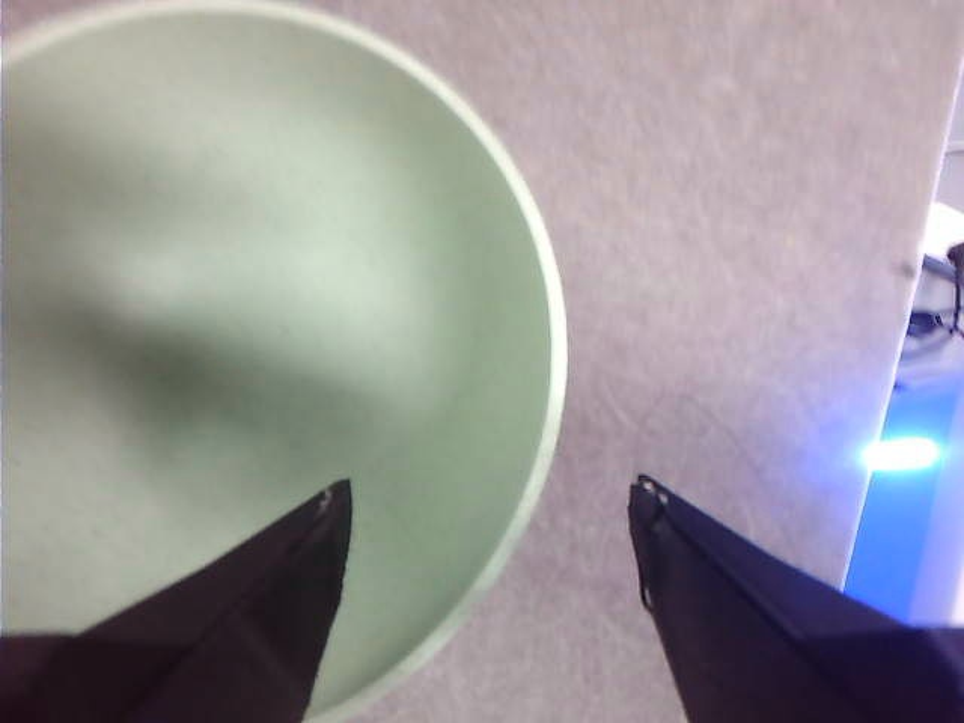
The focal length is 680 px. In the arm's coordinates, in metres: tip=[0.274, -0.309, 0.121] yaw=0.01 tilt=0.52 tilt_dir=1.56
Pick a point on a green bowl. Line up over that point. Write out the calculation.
Green bowl: at (282, 279)
Going straight down, the gripper lands at: (492, 498)
Gap right in the image ~ -0.067 m
Gap up in the image ~ 0.068 m
Image right, in the arm's axes = (cos(yaw), sin(yaw)) = (cos(0.01), sin(0.01)) = (1.000, 0.010)
Image up, in the arm's axes = (-sin(yaw), cos(yaw)) = (-0.010, 1.000)
Move = gap right * image right + gap up * image up = -0.067 * (1.000, 0.010) + 0.068 * (-0.010, 1.000) = (-0.068, 0.067) m
Goal = tip + move = (0.274, -0.309) + (-0.068, 0.067) = (0.206, -0.242) m
Distance to move = sqrt((-0.068)**2 + 0.067**2) = 0.095 m
Lined up before moving (within 0.02 m)? 0.095 >= 0.02, so no
